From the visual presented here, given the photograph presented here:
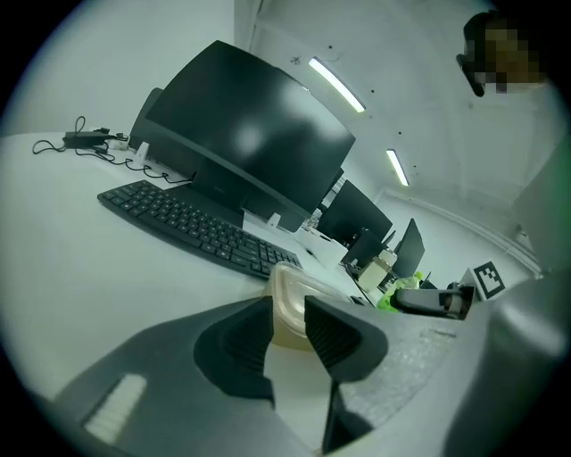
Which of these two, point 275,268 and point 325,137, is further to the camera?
point 325,137

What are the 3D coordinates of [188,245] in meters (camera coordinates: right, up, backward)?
(-0.136, -0.023, -0.163)

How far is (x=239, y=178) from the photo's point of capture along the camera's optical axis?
363mm

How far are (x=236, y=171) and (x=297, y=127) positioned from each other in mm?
195

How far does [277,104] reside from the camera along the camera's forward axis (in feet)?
0.869

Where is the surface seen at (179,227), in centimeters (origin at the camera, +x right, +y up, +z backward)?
(-16.0, 0.4, -17.2)

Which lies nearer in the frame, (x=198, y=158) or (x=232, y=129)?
(x=232, y=129)

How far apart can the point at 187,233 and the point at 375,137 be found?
3532 millimetres

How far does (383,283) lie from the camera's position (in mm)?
670

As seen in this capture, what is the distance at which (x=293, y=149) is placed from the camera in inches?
12.44

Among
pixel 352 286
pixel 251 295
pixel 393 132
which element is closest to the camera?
pixel 251 295

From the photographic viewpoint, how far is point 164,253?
0.135 metres

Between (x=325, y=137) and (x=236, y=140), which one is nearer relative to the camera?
(x=236, y=140)

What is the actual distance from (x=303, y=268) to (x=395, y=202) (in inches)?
158.91

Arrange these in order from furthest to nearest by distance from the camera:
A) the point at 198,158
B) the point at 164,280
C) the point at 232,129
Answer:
1. the point at 198,158
2. the point at 232,129
3. the point at 164,280

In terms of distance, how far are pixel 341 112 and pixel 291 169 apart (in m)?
3.108

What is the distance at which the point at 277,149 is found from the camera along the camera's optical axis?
0.995ft

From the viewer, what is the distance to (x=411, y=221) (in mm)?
549

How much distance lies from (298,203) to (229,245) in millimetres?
220

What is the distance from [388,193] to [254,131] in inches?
170.17

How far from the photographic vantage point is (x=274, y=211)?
522mm

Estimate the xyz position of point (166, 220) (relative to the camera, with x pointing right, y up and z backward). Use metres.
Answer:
(-0.180, 0.013, -0.163)

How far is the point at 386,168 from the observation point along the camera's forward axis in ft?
9.122
